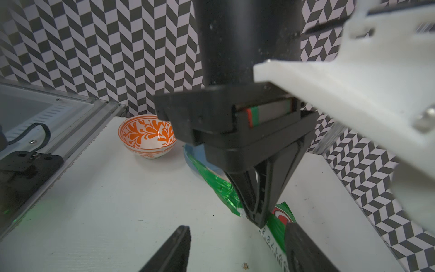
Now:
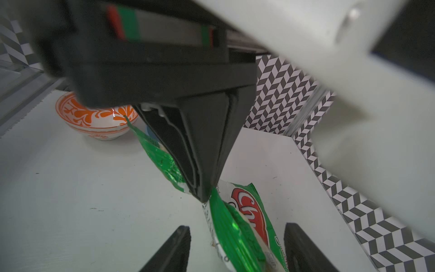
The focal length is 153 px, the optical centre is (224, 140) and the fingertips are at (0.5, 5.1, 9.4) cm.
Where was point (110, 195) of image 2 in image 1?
[154, 209]
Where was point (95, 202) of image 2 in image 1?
[141, 215]
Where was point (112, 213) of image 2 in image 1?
[155, 226]
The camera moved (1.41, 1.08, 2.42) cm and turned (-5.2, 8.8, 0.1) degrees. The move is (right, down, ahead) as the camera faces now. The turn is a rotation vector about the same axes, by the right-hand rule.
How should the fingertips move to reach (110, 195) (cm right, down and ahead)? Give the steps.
In image 1: (154, 209)
Lens distortion: small
Corrected for the turn = (154, 209) rotated by (5.2, -8.8, -0.1) degrees = (127, 198)
Disparity in x = 127 − 110 = 17 px
Pixels from centre = 127 − 224 = -97 px
Depth = (focal length × move right − pixels from centre × move ahead) / disparity = (153 × 1.41 − (-97) × 2.42) / 17 = (215.73 − (-234.74)) / 17 = 450.47 / 17 = 26.5 cm
Right of the camera ≈ -20.0 cm
Down from the camera ≈ 9.0 cm
Offset = (right, down, depth) − fingertips = (-20.0, 9.0, 26.5) − (0.5, 5.1, 9.4) = (-20.5, 3.9, 17.1) cm
If I closed now, would that point be between the fingertips? no
